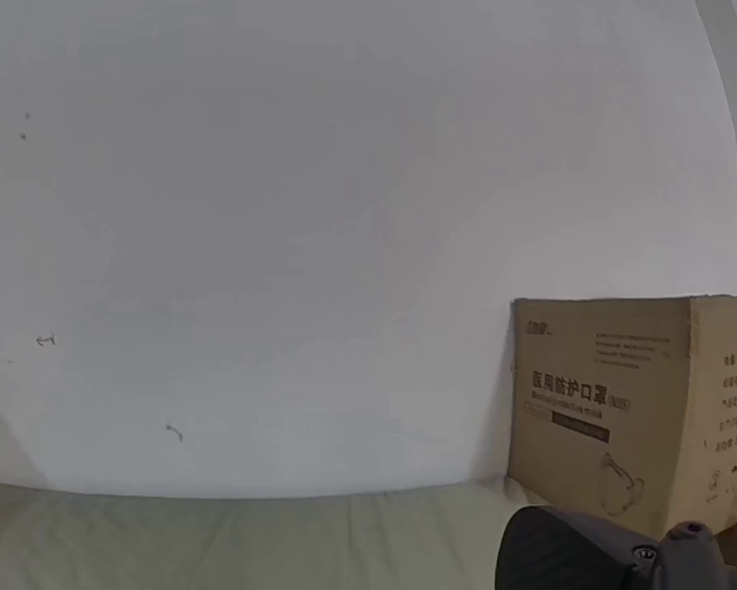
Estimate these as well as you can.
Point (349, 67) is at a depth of 120.3 cm.
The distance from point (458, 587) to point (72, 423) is 96.2 cm.
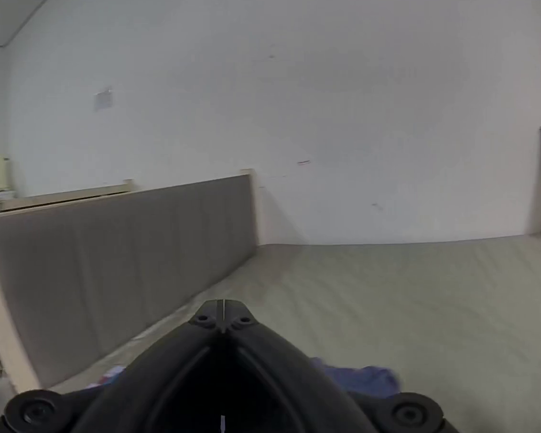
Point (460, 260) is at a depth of 87.1 cm.
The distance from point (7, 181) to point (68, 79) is 183.3 cm.
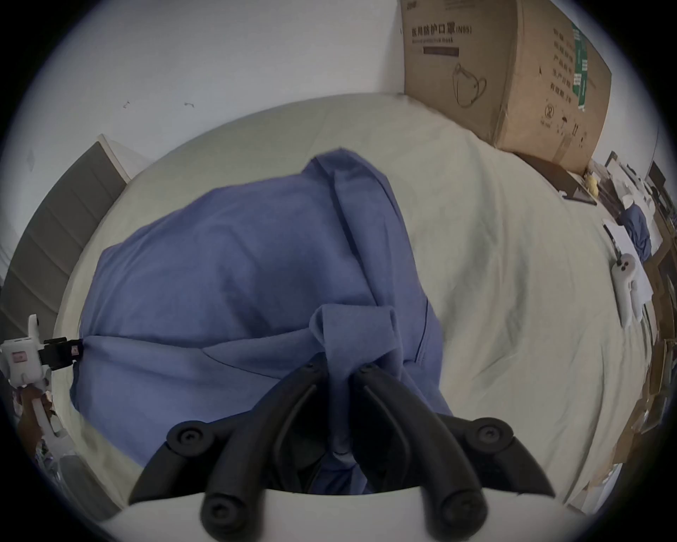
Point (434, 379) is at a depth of 10.6 cm.
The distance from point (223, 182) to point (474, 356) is 38.2 cm.
